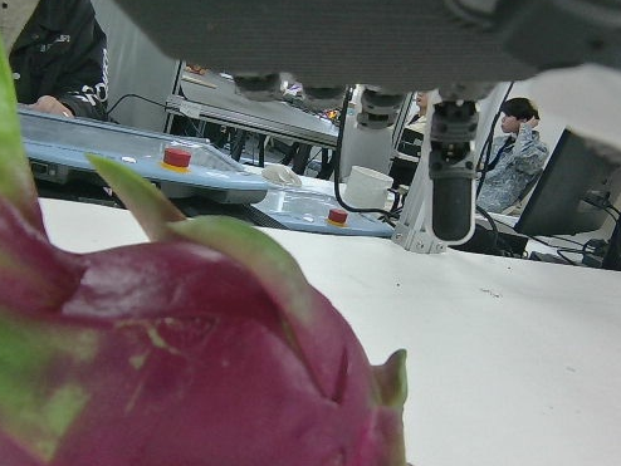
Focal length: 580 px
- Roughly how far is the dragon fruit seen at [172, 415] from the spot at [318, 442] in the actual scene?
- 38 mm
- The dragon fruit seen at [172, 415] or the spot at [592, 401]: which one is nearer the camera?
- the dragon fruit seen at [172, 415]
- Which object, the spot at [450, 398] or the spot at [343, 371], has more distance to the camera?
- the spot at [450, 398]
